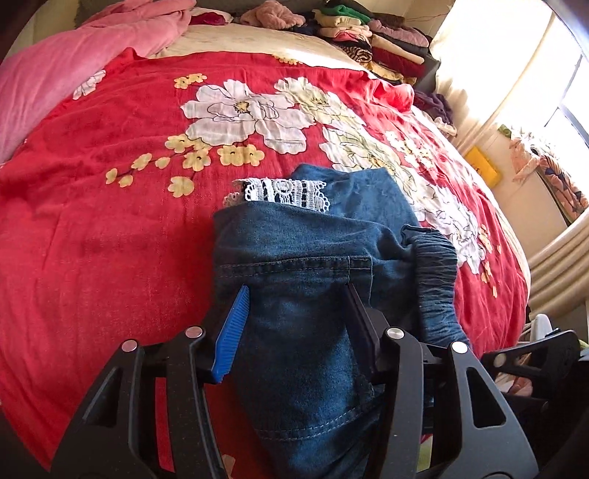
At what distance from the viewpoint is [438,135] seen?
1.690 feet

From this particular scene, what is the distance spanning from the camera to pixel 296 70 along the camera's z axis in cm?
34.1

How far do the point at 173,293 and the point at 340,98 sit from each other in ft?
1.38

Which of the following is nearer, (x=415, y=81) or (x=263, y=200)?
(x=263, y=200)

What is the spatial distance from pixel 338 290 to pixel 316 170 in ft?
0.38

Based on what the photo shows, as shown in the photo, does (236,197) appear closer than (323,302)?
No

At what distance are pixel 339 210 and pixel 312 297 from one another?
3.10 inches

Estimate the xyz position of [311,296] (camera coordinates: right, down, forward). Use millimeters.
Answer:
(9, 31, 111)

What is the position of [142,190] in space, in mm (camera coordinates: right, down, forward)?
(-127, -37, 157)

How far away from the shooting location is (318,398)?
0.275 ft

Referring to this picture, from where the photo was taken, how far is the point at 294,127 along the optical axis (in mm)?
249

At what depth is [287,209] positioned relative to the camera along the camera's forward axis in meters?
0.13

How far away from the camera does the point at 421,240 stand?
13.4 cm

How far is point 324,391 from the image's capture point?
8.6 centimetres

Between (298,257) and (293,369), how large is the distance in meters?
0.06

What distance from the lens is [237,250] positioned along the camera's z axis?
117 millimetres

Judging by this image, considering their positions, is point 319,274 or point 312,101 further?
point 312,101
